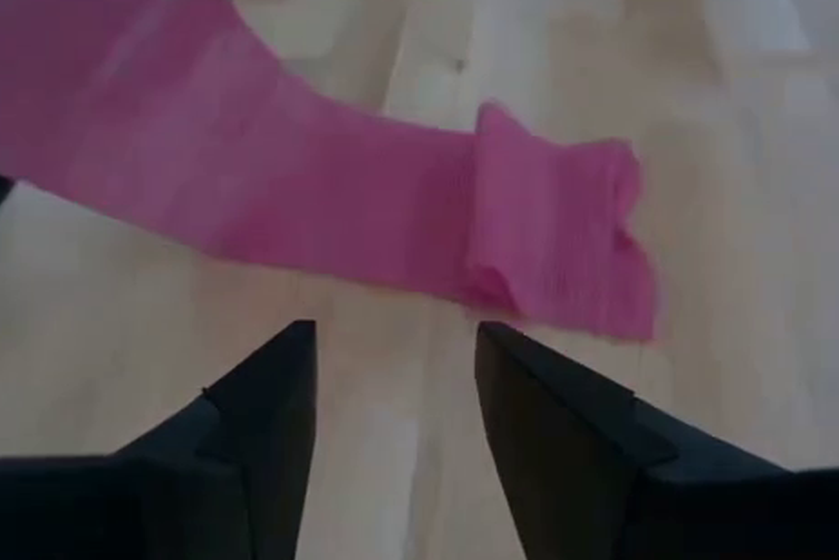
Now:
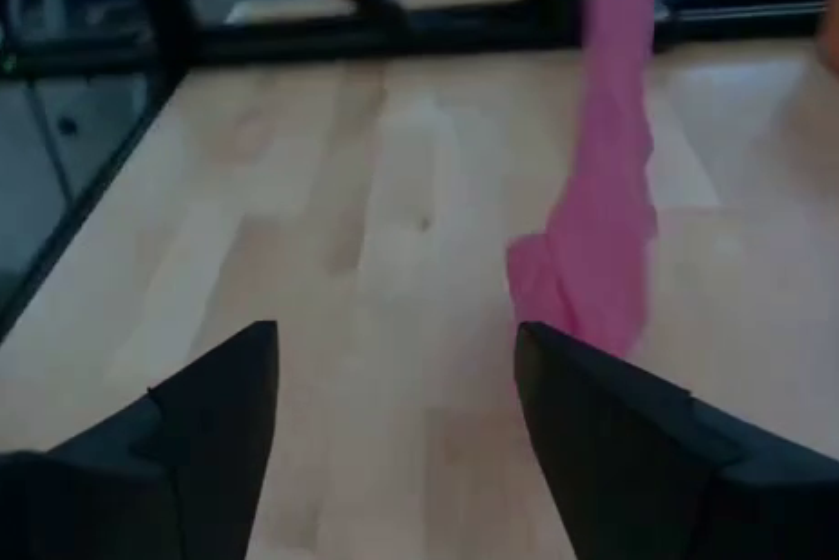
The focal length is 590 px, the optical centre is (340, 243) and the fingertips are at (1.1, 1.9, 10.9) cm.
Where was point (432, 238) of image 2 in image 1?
[466, 82]
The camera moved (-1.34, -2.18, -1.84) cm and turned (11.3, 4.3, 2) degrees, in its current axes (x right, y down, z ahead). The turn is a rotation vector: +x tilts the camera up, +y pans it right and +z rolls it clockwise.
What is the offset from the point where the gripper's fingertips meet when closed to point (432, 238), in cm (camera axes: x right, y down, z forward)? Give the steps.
Same point in image 1: (466, 82)
Lens distortion: small
Without the rotation = (466, 82) rotated by (-11.3, -4.3, -2) degrees = (413, 200)
Parallax in y = 200 - 238 = -38 px
Pixels from centre = 200 - 243 = -43 px
Depth = (focal length * move down - pixels from centre * move ahead) / parallax = (590 * (-2.18) - (-43) * (-1.84)) / (-38) = (-1286.2 - 79.12) / (-38) = -1365.32 / (-38) = 35.9 cm
Right of the camera = (x - centre x) * depth / focal length = (432 - 340) * 35.9 / 590 = 5.6 cm
Down from the camera = (y - centre y) * depth / focal length = (238 - 243) * 35.9 / 590 = -0.3 cm
Offset = (right, down, depth) - fingertips = (5.6, -0.3, 35.9) - (1.1, 1.9, 10.9) = (4.5, -2.2, 25.0) cm
If I closed now, would that point be between the fingertips? no
